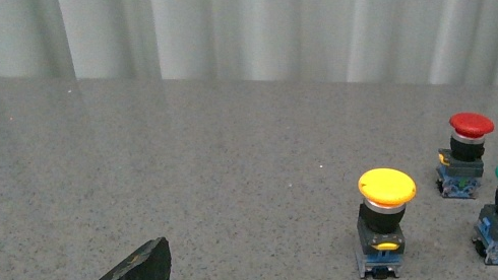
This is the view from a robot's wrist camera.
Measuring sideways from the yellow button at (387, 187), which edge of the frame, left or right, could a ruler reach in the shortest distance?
Right
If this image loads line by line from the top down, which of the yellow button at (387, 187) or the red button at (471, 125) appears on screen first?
The red button
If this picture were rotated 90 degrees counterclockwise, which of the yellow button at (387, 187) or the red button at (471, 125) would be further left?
The red button
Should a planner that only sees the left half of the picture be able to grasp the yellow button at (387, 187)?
No
